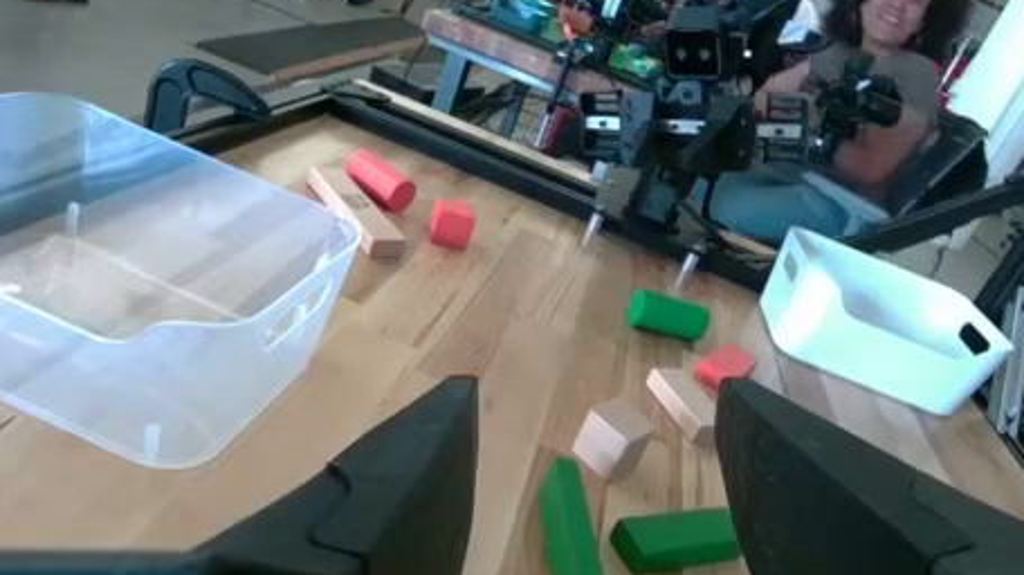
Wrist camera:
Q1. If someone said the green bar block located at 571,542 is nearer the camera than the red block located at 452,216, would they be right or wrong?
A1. right

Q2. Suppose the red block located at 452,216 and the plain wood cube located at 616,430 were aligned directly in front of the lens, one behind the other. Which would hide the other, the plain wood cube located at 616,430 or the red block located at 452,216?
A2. the plain wood cube

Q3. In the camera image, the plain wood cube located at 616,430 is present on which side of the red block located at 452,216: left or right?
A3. right

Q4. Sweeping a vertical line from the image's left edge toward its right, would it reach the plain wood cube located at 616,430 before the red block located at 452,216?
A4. no

